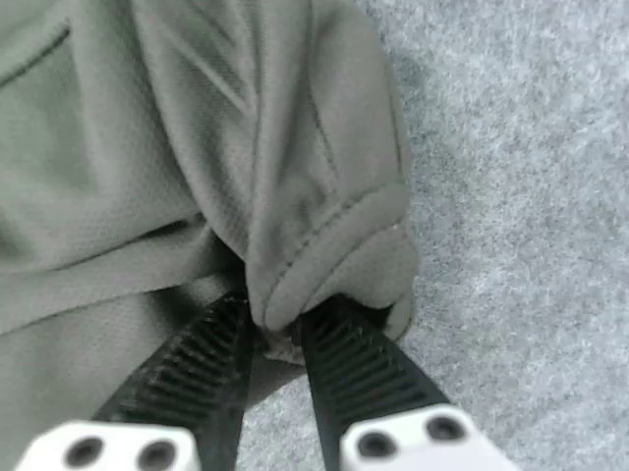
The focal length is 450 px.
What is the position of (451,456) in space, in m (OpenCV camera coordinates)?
(0.023, 0.036, 0.071)

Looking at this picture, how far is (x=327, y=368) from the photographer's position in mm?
99

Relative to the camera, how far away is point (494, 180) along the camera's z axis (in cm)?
13.0

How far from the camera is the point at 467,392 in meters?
0.146

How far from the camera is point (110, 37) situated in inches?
4.20

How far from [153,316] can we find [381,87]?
8.6cm

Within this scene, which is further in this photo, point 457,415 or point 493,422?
point 493,422

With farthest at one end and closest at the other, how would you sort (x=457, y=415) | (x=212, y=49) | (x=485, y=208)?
(x=485, y=208)
(x=212, y=49)
(x=457, y=415)

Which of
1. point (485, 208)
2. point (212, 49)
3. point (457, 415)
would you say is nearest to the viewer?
point (457, 415)

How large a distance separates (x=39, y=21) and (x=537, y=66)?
12.8 centimetres

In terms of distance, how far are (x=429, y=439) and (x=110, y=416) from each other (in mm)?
56

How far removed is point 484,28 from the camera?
0.120 meters

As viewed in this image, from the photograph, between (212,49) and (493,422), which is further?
(493,422)

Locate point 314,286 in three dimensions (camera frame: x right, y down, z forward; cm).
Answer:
(0.1, 1.5, 11.5)

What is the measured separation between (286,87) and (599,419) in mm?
152

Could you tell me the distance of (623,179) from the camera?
13.3 centimetres

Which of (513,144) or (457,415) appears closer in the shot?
(457,415)

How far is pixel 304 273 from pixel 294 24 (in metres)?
0.061

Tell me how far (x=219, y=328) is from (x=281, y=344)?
0.075ft

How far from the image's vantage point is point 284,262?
0.117 meters

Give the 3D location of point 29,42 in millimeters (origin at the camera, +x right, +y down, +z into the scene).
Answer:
(-67, -45, 107)

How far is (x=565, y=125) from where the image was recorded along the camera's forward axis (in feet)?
0.419

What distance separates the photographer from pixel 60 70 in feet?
0.361
